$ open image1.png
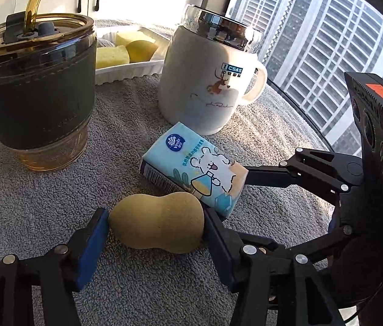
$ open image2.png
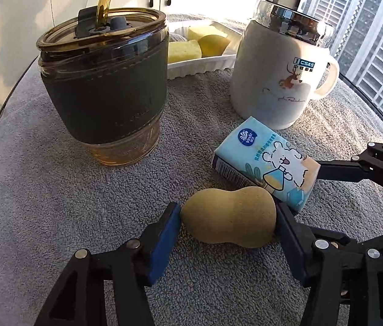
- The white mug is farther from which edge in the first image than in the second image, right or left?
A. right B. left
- A.
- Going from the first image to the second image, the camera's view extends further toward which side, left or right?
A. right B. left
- B.
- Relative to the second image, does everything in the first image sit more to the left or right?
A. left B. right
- A.
